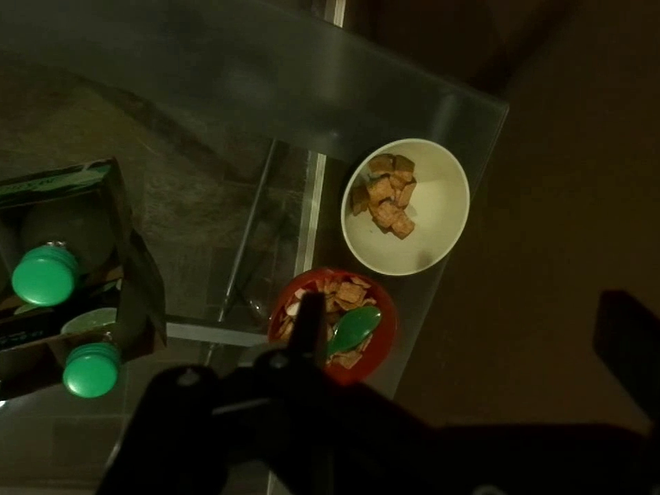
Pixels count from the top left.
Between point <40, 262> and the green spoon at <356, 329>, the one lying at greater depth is the green spoon at <356, 329>.
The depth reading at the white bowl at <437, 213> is 0.441 m.
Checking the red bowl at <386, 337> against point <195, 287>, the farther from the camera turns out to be point <195, 287>.
